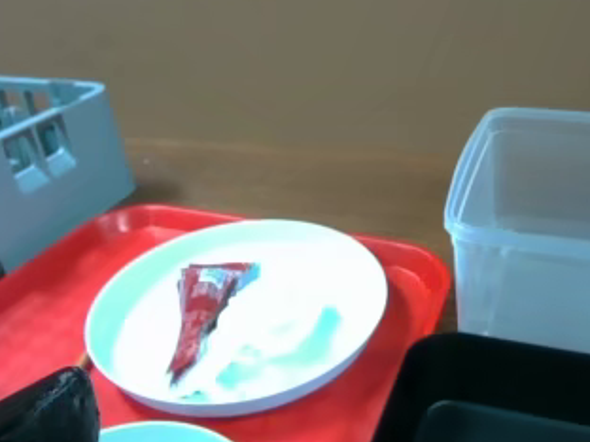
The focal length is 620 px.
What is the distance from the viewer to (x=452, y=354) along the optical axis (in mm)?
321

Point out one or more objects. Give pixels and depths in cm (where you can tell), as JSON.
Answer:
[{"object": "red tray", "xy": [398, 280]}, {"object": "sachet", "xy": [201, 306], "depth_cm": 42.2}, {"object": "plate", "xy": [246, 306], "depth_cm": 41.9}]

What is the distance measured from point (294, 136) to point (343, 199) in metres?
0.143

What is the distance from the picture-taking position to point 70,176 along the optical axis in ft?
1.743

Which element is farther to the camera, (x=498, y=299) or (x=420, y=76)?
(x=420, y=76)

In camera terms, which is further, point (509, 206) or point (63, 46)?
point (63, 46)

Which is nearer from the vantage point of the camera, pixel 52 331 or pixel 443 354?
pixel 443 354

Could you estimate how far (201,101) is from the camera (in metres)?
0.683

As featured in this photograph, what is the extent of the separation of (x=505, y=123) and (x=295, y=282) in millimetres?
184

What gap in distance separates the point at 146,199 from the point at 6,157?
0.134 metres

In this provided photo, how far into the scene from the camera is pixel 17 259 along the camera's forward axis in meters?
0.492

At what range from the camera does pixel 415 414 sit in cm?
31.7

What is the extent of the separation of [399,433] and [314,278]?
0.155 meters

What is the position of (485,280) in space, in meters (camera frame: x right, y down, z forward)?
(0.096, 0.030, 0.302)

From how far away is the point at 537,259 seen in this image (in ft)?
0.921

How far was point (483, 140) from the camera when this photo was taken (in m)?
0.384

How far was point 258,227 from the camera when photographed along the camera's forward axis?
47.2 cm

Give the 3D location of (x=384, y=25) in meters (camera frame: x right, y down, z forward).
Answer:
(0.086, -0.187, 0.568)
